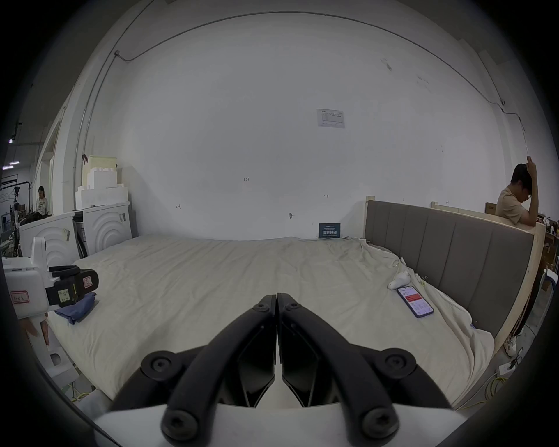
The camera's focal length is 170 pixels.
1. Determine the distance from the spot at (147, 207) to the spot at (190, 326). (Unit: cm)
~148 centimeters
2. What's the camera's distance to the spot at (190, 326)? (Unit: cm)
~36 centimeters
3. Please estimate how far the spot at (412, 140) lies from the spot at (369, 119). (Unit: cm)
~49 centimeters
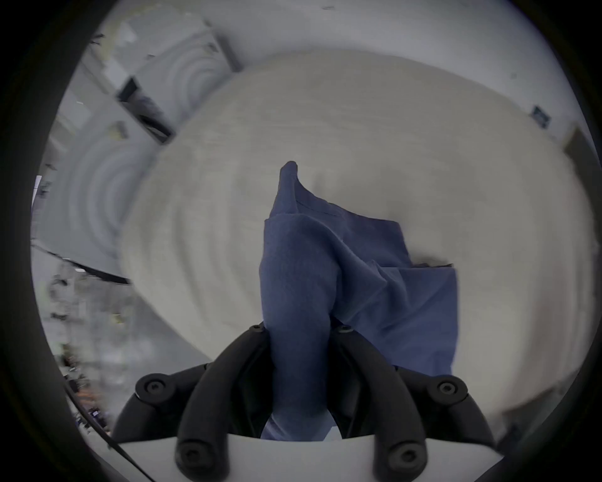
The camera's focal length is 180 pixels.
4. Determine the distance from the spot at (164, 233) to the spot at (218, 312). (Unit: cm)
~24 centimeters
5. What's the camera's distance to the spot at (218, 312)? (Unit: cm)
~23 centimeters
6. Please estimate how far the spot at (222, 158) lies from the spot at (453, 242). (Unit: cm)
~44 centimeters
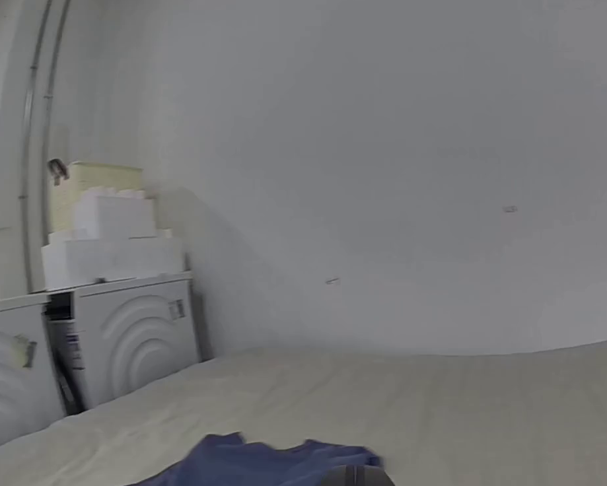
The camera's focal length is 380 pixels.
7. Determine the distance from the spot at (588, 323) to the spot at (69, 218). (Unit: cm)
~191 centimeters
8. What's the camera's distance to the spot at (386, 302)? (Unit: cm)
~126 centimeters
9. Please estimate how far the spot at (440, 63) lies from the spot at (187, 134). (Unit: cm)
~113 centimeters
